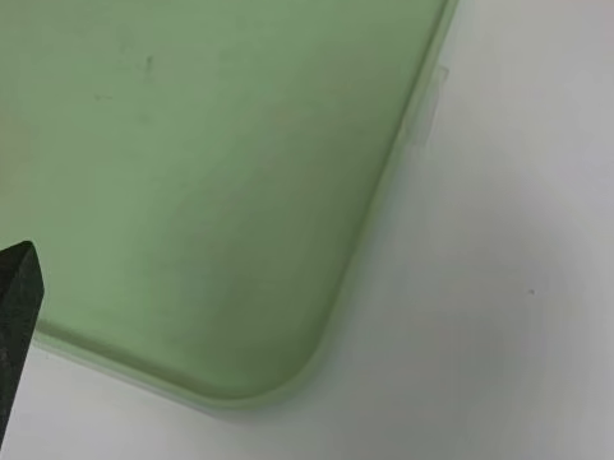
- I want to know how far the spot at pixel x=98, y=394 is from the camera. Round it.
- Somewhere near 29 cm.
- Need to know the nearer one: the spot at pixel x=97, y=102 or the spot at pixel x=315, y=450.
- Looks like the spot at pixel x=315, y=450.
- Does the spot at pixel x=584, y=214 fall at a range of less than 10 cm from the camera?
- No.
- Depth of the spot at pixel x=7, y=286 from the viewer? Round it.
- The spot at pixel x=7, y=286 sits about 11 cm away.
